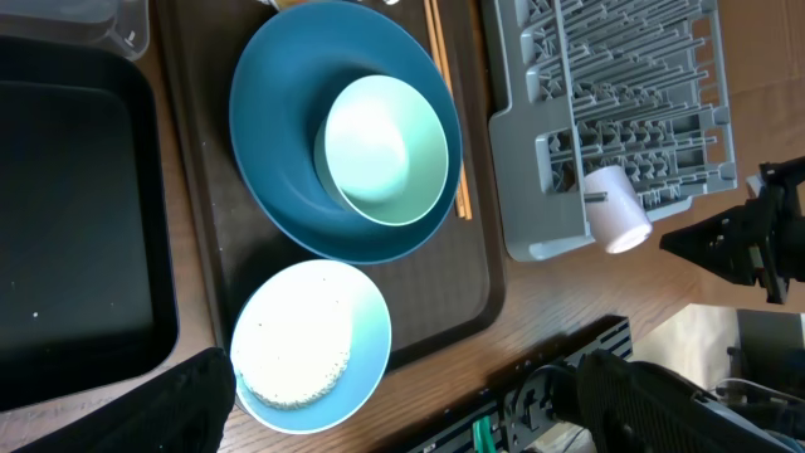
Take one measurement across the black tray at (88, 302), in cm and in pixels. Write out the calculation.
True size ≈ 19.3 cm
Edge pixels: (89, 49), (89, 388)
Size in pixels = 388 - 49 = 339 px
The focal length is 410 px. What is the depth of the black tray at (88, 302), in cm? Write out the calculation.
Distance = focal length × true size / size in pixels = 410 × 19.3 / 339 = 23.3 cm
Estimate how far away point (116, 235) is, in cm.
25.5
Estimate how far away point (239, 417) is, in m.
0.294
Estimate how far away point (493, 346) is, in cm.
45.8
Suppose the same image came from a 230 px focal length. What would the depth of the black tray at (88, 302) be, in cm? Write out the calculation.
Distance = focal length × true size / size in pixels = 230 × 19.3 / 339 = 13.1 cm
